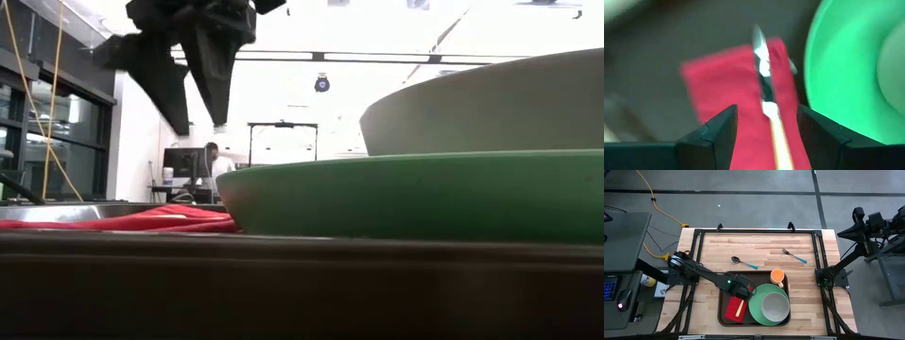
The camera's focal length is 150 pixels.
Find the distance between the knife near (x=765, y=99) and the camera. About 0.183m
